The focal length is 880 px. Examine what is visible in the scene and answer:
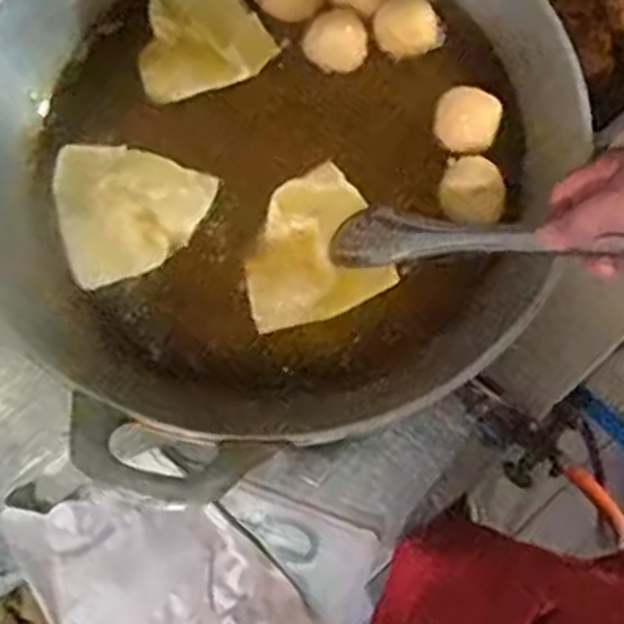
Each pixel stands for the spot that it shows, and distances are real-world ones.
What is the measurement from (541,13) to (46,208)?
40.4 centimetres

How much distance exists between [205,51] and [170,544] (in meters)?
0.419

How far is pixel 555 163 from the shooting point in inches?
26.28

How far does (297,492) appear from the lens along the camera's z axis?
2.678 feet

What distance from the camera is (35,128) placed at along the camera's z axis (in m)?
0.700

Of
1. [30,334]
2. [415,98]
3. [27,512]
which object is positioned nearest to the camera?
[30,334]

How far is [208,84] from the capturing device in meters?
0.713

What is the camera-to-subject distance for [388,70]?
708 mm

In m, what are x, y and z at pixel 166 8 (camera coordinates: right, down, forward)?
(-0.118, -0.247, 0.733)

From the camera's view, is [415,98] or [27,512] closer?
[415,98]

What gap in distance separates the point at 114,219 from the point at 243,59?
165 mm

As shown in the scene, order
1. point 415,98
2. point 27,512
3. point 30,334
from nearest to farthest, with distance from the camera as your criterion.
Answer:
1. point 30,334
2. point 415,98
3. point 27,512

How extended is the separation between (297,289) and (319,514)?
253 millimetres

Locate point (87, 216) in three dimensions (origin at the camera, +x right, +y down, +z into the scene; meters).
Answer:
(-0.168, -0.071, 0.679)

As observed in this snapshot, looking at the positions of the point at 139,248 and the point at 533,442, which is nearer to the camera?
the point at 139,248

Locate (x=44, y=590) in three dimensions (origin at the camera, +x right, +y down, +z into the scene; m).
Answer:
(-0.230, 0.240, 0.774)

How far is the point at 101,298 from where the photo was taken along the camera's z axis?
664 mm

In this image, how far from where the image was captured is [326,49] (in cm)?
70.2

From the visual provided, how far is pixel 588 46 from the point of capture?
2.878 feet

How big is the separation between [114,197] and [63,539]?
31.7cm

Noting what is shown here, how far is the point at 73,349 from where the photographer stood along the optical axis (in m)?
0.643

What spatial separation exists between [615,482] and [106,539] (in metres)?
0.942

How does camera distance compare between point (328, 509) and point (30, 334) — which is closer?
point (30, 334)
